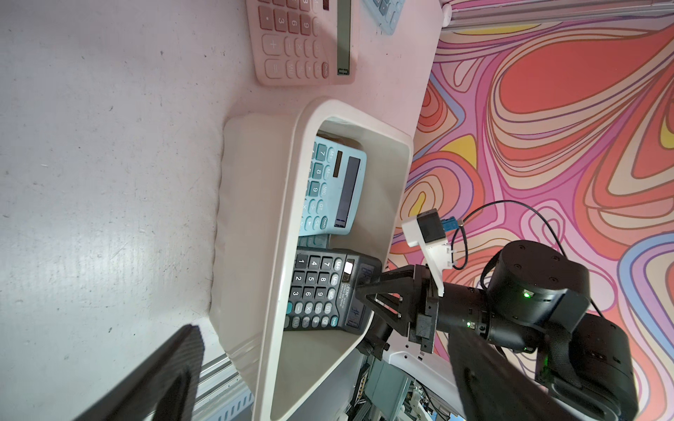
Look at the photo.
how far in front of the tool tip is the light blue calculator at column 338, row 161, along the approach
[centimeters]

24.2

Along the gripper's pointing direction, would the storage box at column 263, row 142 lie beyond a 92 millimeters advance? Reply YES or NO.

YES.

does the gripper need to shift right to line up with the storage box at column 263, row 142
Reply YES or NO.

NO.

